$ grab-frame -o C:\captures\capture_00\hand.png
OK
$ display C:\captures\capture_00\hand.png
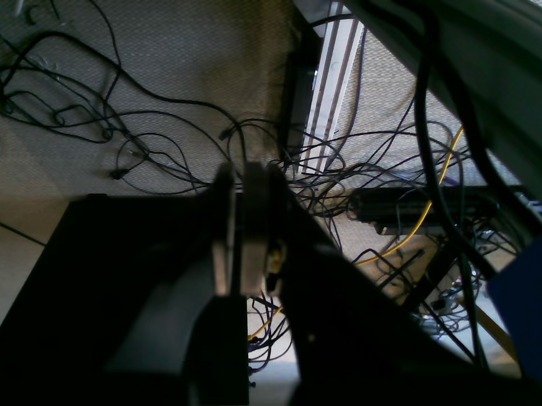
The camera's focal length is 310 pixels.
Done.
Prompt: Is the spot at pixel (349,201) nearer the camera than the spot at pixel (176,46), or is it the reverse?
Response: The spot at pixel (176,46)

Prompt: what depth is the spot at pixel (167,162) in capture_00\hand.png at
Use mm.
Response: 774 mm

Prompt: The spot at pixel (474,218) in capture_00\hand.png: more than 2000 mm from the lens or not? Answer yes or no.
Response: No

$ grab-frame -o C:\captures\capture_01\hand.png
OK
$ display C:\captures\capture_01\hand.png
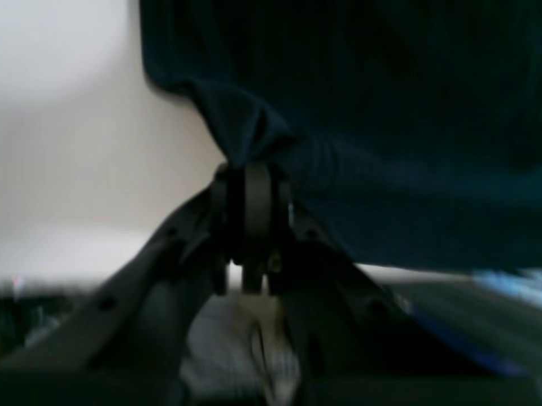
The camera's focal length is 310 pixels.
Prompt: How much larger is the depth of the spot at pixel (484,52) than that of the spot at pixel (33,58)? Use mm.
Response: 60 mm

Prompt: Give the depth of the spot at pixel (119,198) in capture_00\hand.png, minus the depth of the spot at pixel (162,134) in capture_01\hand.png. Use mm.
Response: 645 mm

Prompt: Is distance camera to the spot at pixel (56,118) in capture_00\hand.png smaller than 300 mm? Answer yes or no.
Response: No

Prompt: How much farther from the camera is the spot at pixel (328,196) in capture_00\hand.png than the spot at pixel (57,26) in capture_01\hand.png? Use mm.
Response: 734 mm

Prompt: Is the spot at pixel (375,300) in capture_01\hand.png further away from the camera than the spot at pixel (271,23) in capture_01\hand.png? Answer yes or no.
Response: No

